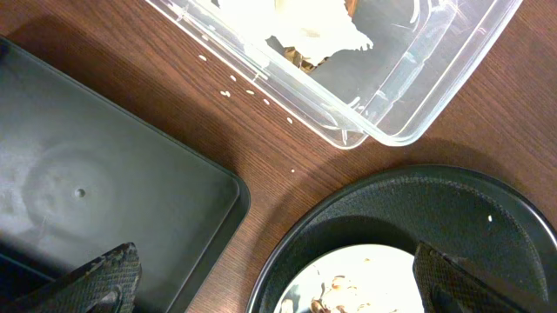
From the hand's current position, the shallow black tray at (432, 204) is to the right.
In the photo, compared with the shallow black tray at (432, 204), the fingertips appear lower.
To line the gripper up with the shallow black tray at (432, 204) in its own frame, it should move 16.1 cm to the right and 10.2 cm down.
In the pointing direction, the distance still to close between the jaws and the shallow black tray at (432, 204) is 17.2 cm.
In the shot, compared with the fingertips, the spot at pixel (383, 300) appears lower.
